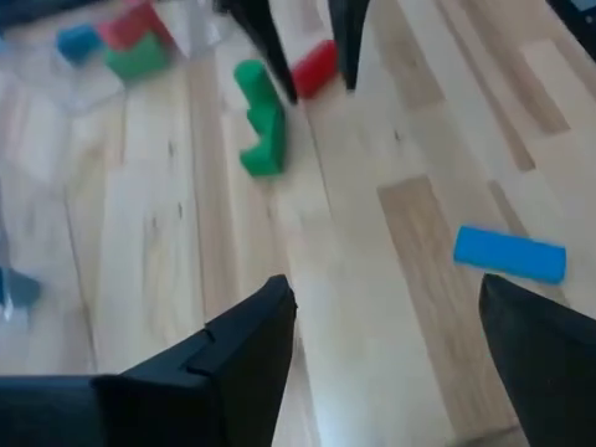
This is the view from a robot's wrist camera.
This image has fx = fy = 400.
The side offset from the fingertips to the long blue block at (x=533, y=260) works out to 11.9 cm to the right.
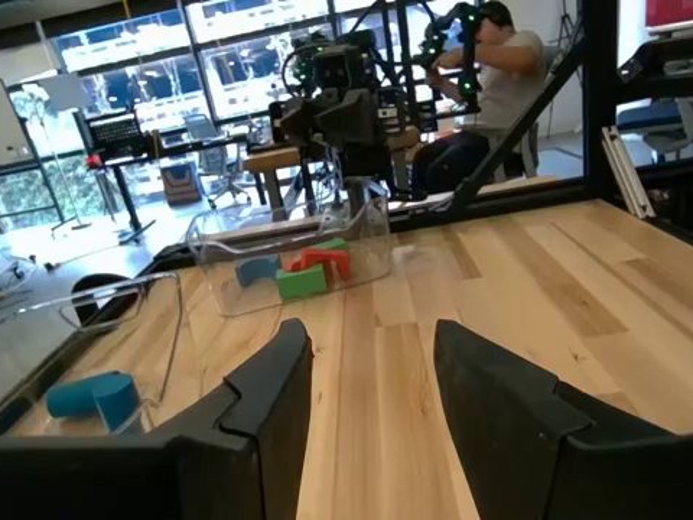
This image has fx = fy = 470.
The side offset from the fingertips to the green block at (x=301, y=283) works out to 4.3 cm to the left.
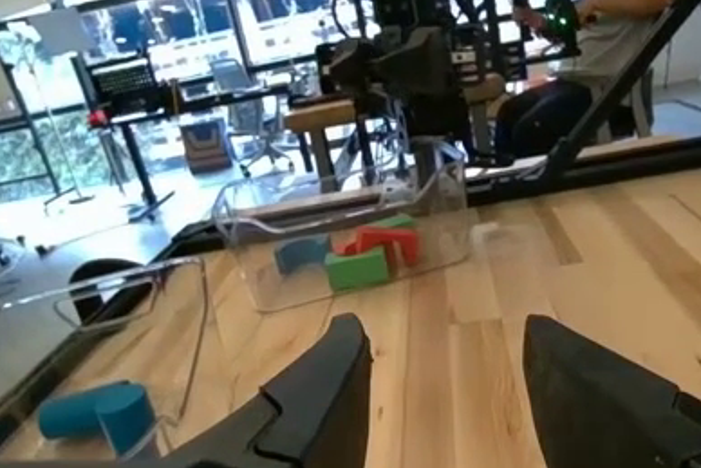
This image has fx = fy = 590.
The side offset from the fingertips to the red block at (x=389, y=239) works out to 1.4 cm to the left.
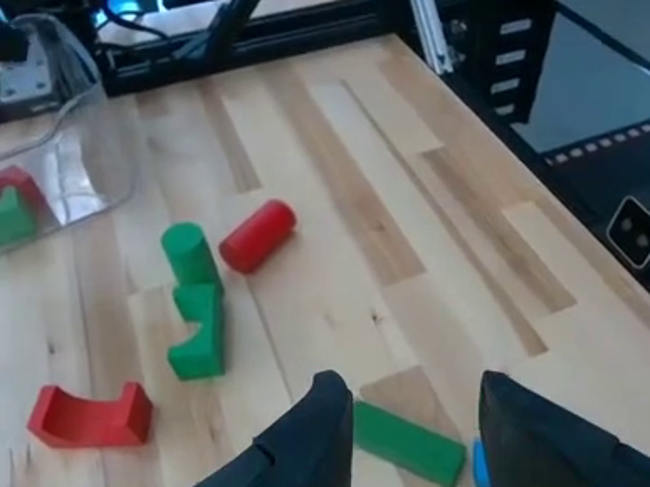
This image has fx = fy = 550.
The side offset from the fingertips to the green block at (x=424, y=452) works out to 2.4 cm to the right.
